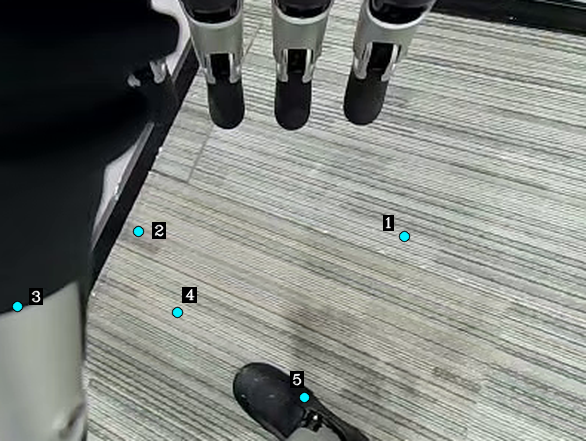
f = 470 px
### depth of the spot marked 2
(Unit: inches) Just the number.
28.7

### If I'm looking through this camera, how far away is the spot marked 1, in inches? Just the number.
25.4

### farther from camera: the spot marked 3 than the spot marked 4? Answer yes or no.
no

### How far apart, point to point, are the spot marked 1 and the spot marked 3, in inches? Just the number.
24.1

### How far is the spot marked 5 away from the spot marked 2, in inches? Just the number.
14.3

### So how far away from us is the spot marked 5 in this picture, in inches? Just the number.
22.6

